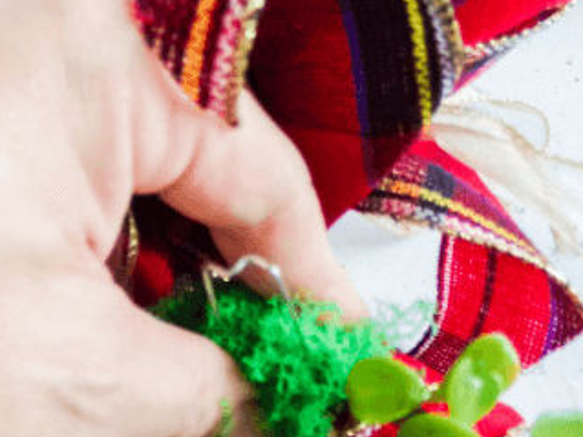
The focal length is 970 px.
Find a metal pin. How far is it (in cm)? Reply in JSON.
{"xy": [238, 271], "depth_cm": 17.8}
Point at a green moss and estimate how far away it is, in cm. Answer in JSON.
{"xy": [287, 361], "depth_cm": 17.2}
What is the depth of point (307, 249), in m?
0.178
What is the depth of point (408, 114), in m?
0.185
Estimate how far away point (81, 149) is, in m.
0.136
